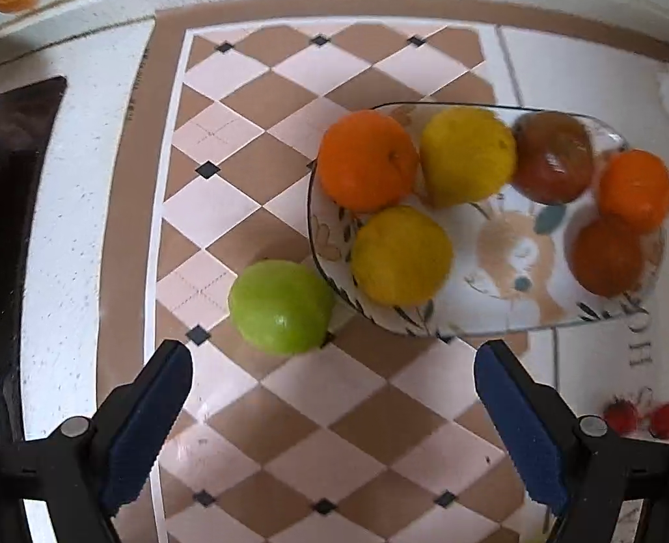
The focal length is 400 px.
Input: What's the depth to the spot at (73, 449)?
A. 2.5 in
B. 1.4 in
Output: A
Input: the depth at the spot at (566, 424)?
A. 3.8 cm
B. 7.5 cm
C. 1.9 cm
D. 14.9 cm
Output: B
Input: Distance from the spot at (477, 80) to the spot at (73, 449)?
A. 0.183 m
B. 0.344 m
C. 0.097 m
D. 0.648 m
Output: B
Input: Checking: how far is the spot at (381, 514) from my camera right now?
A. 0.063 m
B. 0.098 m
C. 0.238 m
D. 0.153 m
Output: C
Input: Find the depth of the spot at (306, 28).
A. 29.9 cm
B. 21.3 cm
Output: A
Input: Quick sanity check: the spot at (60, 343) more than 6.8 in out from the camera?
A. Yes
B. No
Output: A
